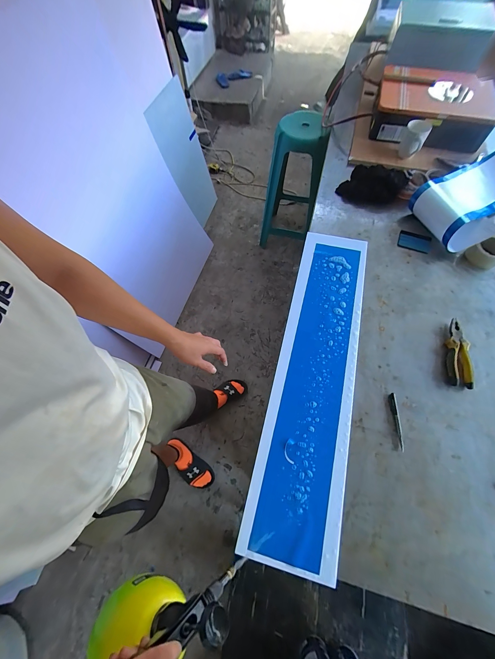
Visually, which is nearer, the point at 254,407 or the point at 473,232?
the point at 473,232

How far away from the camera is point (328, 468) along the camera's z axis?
0.57 meters

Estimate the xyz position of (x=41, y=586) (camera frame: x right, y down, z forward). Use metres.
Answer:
(-0.860, 1.074, 1.061)

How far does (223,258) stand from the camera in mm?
1797

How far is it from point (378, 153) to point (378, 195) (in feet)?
0.80

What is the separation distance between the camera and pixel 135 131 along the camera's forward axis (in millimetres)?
1290

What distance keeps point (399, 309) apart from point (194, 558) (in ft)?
4.21

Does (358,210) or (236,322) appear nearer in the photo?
(358,210)

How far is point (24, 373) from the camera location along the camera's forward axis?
238mm

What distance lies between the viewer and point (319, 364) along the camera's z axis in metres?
0.68

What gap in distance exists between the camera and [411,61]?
1.27 meters

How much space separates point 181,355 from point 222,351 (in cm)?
10.6

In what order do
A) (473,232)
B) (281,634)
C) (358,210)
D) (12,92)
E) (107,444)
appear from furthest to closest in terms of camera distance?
(12,92)
(358,210)
(473,232)
(281,634)
(107,444)

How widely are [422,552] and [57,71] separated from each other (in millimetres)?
2126

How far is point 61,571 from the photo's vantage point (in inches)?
42.34

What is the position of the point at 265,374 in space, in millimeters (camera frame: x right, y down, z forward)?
(101, 256, 1430)

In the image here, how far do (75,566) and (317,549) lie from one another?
1193 millimetres

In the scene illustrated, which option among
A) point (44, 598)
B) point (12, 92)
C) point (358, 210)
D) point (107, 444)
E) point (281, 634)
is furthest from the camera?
point (12, 92)

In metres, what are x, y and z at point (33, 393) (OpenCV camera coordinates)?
(-0.213, 0.064, 0.253)

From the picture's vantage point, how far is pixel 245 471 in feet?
4.01

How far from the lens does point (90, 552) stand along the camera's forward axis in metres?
1.10

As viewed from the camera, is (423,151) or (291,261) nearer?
(423,151)

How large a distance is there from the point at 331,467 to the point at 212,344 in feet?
1.27
